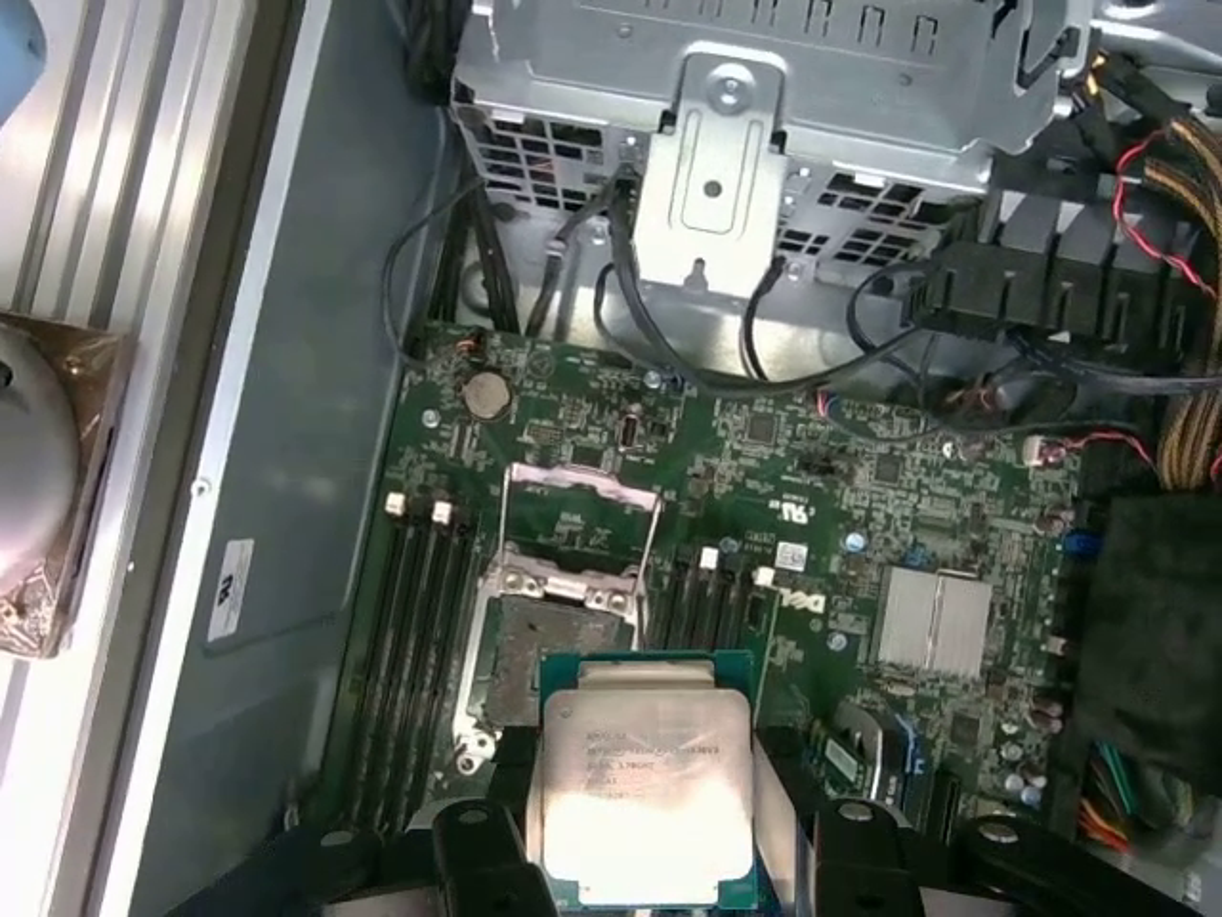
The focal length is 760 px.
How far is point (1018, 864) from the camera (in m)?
0.099
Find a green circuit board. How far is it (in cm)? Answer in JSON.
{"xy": [791, 516], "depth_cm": 33.4}
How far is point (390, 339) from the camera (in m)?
0.313
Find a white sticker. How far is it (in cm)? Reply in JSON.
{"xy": [235, 568], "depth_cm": 22.8}
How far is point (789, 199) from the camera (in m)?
0.295
